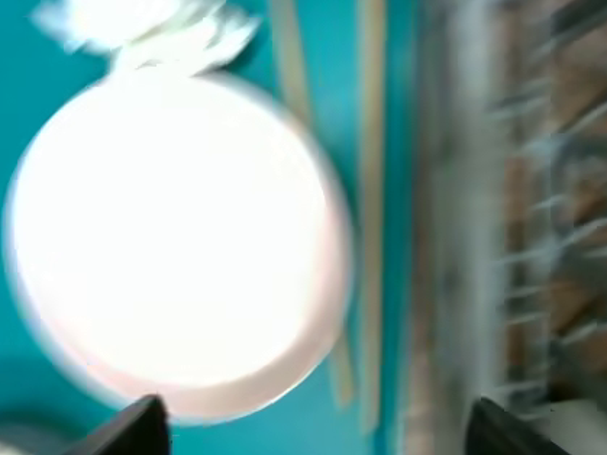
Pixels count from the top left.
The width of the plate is 189 mm.
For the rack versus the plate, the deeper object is the plate.
